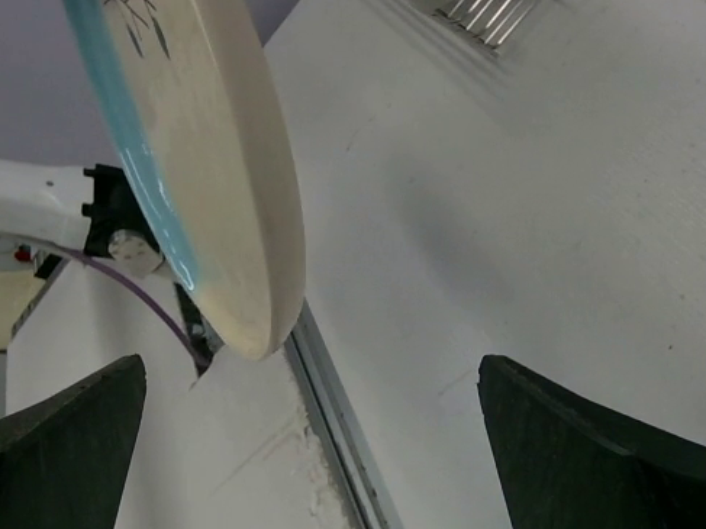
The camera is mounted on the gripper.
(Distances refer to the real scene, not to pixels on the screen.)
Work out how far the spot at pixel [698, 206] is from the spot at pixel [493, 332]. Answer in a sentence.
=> Measured point to point, the spot at pixel [698, 206] and the spot at pixel [493, 332] are 0.143 meters apart.
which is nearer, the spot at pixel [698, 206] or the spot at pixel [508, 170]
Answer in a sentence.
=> Of the spot at pixel [698, 206] and the spot at pixel [508, 170], the shallower in depth is the spot at pixel [698, 206].
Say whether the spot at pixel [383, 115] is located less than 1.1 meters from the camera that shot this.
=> Yep.
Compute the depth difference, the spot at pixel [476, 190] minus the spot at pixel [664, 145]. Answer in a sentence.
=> Along the optical axis, the spot at pixel [476, 190] is offset behind the spot at pixel [664, 145] by 0.082 meters.
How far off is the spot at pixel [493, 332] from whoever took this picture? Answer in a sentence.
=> From the viewpoint of this photo, the spot at pixel [493, 332] is 0.398 meters away.
